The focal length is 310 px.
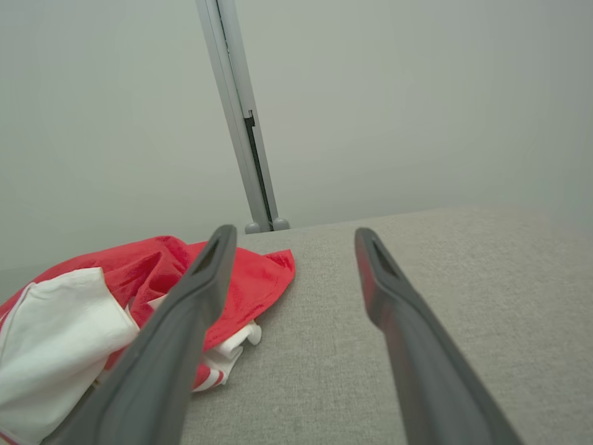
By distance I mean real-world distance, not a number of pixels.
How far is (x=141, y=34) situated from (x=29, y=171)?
0.435 meters

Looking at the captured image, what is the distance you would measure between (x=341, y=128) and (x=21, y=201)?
2.636ft

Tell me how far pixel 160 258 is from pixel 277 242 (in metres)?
0.177

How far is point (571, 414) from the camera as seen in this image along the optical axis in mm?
166

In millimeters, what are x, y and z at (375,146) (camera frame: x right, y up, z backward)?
(171, 165, -647)

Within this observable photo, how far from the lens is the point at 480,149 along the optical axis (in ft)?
2.087

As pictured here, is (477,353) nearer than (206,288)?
No

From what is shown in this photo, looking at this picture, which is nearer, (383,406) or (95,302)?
(383,406)

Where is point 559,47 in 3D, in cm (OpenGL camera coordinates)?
(49.8, 33.0, -53.8)

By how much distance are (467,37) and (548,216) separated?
0.386 meters

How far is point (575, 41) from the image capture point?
53.0 cm

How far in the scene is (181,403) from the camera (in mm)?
63

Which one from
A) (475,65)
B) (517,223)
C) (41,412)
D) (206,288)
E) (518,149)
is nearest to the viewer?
(206,288)

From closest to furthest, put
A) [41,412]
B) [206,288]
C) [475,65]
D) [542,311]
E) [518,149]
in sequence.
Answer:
[206,288] → [41,412] → [542,311] → [475,65] → [518,149]

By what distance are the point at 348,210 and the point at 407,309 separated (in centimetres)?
65.5

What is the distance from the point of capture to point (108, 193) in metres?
0.719

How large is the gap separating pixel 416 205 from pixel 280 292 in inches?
20.67

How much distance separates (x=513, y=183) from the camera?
664 millimetres

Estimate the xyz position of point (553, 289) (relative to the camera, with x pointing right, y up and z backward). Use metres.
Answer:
(0.220, -0.057, -0.250)

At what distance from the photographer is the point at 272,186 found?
27.66 inches

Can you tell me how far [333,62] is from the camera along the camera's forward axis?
0.580 meters

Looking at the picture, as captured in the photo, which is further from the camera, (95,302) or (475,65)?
(475,65)

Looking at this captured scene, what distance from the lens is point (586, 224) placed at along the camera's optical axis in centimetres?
69.4
